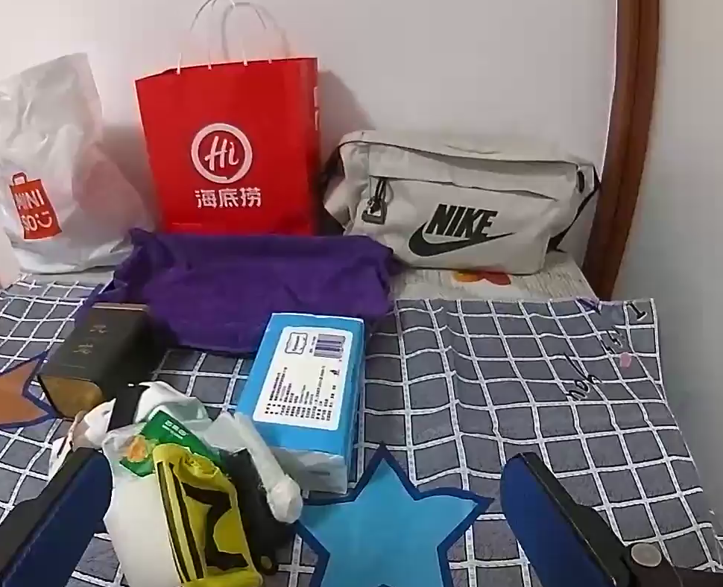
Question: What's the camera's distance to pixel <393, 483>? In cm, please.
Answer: About 34.5 centimeters

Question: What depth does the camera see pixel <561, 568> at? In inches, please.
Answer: About 2.9 inches

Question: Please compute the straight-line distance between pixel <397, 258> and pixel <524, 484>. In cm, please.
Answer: About 53.9 centimeters

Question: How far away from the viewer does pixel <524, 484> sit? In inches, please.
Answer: About 3.7 inches

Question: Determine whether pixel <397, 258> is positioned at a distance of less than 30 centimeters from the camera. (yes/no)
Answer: No

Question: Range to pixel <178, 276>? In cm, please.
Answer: About 59.0 centimeters

